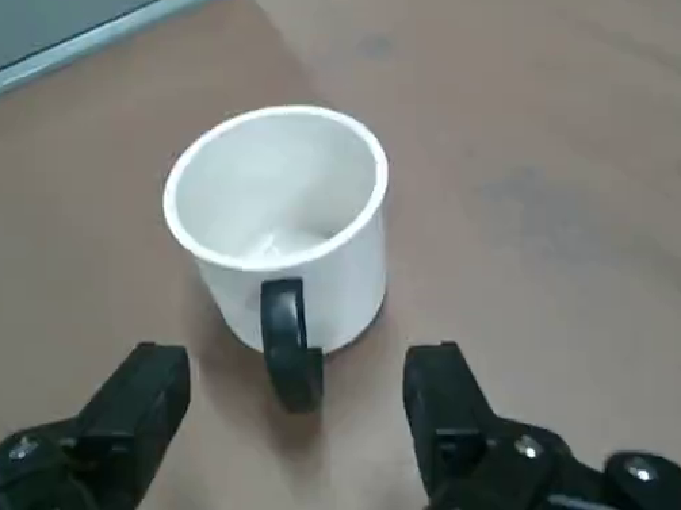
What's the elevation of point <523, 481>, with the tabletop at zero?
Its height is 140 mm.

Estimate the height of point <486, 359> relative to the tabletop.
Its height is 0 mm.

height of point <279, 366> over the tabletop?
It's 63 mm up.

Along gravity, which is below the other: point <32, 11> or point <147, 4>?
It's point <147, 4>.

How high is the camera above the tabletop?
The camera is at 236 mm.

